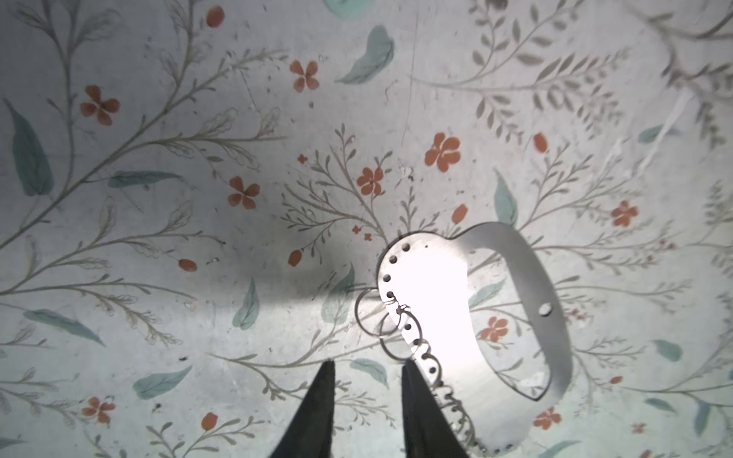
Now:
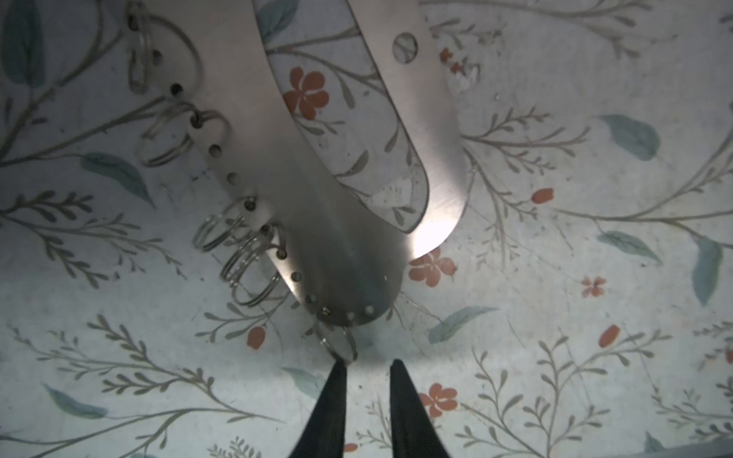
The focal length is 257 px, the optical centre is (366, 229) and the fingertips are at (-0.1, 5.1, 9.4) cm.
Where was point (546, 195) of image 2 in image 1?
[618, 380]
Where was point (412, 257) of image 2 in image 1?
[537, 414]
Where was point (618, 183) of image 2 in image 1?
[658, 373]
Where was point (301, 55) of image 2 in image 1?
[497, 310]
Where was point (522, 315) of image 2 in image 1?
[595, 445]
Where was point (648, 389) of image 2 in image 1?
out of view
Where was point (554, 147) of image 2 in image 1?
[625, 355]
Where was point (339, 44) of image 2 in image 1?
[519, 306]
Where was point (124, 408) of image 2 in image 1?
out of view
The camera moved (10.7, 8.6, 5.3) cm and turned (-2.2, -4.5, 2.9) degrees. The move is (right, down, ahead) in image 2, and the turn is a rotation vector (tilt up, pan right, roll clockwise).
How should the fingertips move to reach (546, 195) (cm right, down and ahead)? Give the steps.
Match in image 1: (618, 380)
Lens distortion: small, but non-square pixels can throw off triangulation
Depth by eye ≈ 9.7 cm
Right of the camera = (x − centre x) × depth ÷ focal length = (546 − 366) × 9.7 ÷ 257 = 6.8 cm
Down from the camera = (y − centre y) × depth ÷ focal length = (195 − 229) × 9.7 ÷ 257 = -1.3 cm
Offset = (right, down, depth) − fingertips = (6.8, -1.3, 9.7) − (-0.1, 5.1, 9.4) = (6.9, -6.4, 0.3) cm
Would closing now pinch that exact spot? no
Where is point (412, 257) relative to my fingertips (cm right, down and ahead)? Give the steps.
Match in image 1: (537, 414)
Lens distortion: small
Corrected for the turn = (537, 414) rotated by (2.2, 4.5, -2.9) degrees = (572, 400)
Parallax in x = 572 − 412 = 160 px
Pixels from centre = 572 − 366 = 206 px
Depth = (focal length × move right − pixels from centre × move ahead) ÷ parallax = (257 × 10.7 − 206 × 5.3) ÷ 160 = (2749.9 − 1091.8) ÷ 160 = 1658.1 ÷ 160 = 10.4 cm
Right of the camera = (x − centre x) × depth ÷ focal length = (412 − 366) × 10.4 ÷ 257 = 1.9 cm
Down from the camera = (y − centre y) × depth ÷ focal length = (257 − 229) × 10.4 ÷ 257 = 1.1 cm
Offset = (right, down, depth) − fingertips = (1.9, 1.1, 10.4) − (-0.1, 5.1, 9.4) = (2.0, -4.0, 1.0) cm
Would closing now pinch that exact spot? no
